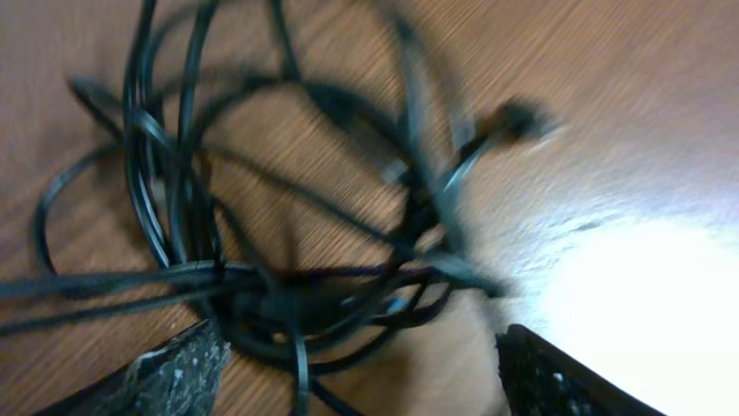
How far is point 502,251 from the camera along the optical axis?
0.423 feet

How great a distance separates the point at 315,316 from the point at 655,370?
111 mm

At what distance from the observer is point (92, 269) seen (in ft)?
0.390

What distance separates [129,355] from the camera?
0.112 metres

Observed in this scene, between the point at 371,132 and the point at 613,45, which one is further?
the point at 613,45

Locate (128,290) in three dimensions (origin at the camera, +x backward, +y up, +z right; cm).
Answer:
(-11.8, -2.6, -7.6)

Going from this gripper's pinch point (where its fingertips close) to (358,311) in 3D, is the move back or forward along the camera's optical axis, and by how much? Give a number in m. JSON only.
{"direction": "forward", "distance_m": 0.023}

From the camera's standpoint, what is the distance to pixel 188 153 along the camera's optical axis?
13.1cm

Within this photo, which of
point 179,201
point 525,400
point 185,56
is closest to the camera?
point 525,400

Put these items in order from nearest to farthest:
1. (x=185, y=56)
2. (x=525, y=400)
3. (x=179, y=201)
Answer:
(x=525, y=400) < (x=179, y=201) < (x=185, y=56)

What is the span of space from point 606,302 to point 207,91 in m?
0.162

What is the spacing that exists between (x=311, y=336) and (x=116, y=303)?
0.062 meters

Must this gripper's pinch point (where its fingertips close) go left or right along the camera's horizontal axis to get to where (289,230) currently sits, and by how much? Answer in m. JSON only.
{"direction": "left", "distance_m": 0.026}

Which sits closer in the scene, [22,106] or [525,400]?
[525,400]

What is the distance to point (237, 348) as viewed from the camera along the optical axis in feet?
0.375

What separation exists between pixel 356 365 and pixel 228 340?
4.0 cm

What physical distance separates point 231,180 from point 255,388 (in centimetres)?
6.8

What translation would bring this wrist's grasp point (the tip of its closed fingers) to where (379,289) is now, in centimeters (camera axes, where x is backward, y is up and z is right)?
(-2.6, 0.8, 0.4)

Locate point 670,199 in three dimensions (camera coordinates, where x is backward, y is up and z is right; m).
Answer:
(-0.139, 0.004, 0.113)

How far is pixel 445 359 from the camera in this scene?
0.117m

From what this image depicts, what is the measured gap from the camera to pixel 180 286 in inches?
4.67

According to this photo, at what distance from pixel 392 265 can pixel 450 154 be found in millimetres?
47

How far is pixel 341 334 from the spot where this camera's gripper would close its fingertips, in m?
0.023

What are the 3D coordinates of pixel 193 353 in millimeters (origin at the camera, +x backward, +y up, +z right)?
(-77, -30, -37)

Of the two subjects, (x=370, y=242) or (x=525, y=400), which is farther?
(x=370, y=242)

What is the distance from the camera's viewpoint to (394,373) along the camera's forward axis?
0.115m

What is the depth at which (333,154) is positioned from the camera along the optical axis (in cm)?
13.6
